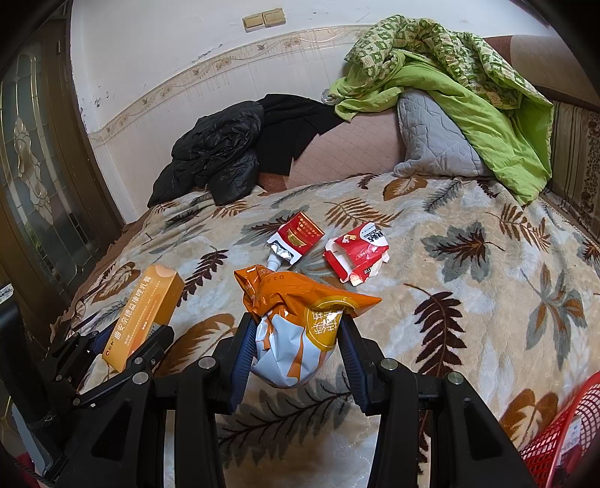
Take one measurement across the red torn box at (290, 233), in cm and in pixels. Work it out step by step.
Physical size ≈ 5.9 cm
Edge pixels: (281, 224), (308, 251)
Size in the image = √((308 - 281)² + (251 - 224)²) = 38 px
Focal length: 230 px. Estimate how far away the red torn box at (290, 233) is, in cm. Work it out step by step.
Depth = focal length × physical size / size in the image = 230 × 5.9 / 38 = 35.7 cm
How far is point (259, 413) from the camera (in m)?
0.179
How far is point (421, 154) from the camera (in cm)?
48.7
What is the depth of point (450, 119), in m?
0.453
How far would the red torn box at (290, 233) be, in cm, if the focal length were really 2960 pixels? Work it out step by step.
Depth = focal length × physical size / size in the image = 2960 × 5.9 / 38 = 459.6 cm
